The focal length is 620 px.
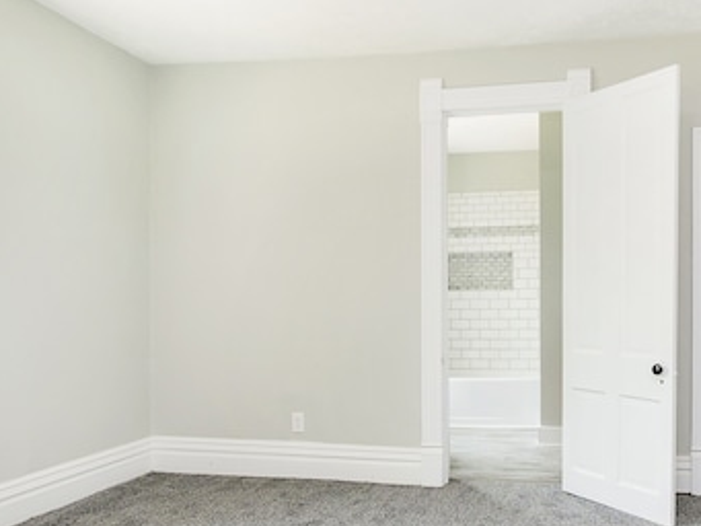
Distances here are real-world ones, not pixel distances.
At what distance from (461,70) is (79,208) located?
7.86ft

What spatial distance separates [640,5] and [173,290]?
3356 mm

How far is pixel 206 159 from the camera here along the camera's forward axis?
14.3 ft

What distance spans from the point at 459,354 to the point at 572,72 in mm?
3815

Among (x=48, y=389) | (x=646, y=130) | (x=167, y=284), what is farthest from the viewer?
(x=167, y=284)

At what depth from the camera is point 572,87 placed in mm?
3568

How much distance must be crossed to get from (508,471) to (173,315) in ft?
8.13

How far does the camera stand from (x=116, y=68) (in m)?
4.20

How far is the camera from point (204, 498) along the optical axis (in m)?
3.71

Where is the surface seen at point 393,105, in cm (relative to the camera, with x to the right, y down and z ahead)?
(29, -99, 397)

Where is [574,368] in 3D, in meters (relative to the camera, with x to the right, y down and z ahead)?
(1.31, 0.62, 3.42)

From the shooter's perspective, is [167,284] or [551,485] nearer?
[551,485]

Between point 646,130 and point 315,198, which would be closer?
point 646,130

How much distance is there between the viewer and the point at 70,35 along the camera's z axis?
12.7ft

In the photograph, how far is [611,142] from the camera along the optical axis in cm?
325

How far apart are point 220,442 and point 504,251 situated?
3.78 metres

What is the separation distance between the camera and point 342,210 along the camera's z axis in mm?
4059

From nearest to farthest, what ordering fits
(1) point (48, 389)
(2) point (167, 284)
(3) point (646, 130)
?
(3) point (646, 130) → (1) point (48, 389) → (2) point (167, 284)

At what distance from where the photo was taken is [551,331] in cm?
471

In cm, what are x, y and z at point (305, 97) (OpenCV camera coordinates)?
(-26, -107, 417)

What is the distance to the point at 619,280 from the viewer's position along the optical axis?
318 centimetres

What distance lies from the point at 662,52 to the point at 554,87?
2.19 ft

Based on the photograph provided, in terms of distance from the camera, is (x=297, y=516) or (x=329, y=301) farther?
(x=329, y=301)
